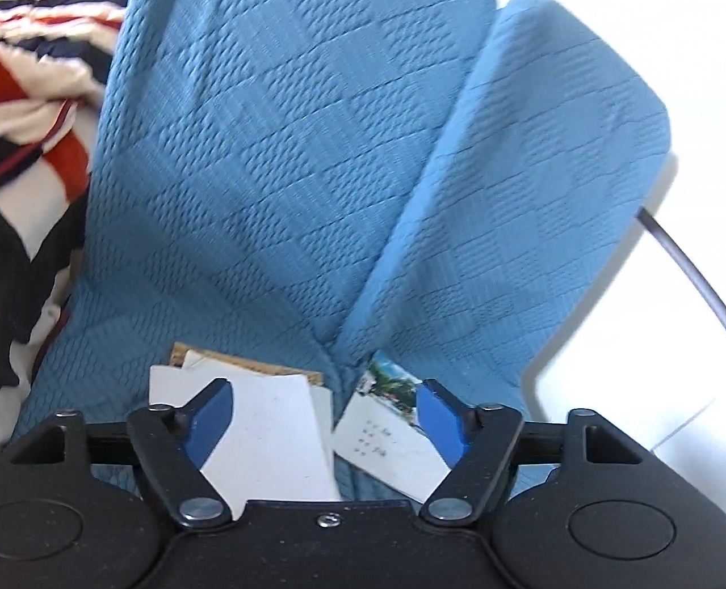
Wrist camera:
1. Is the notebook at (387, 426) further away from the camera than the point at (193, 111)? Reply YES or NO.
YES.
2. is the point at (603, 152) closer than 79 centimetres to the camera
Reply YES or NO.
YES.
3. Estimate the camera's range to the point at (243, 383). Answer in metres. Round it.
Along the camera's viewing axis, the point at (243, 383) is 0.43 metres out.
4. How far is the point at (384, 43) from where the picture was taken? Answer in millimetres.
In this image, the depth of the point at (384, 43) is roughly 369 millimetres.
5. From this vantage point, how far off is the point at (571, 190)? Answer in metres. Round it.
The point at (571, 190) appears at a camera distance of 0.49 metres.
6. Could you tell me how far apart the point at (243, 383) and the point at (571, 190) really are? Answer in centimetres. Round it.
The actual distance between the point at (243, 383) and the point at (571, 190) is close to 46 centimetres.
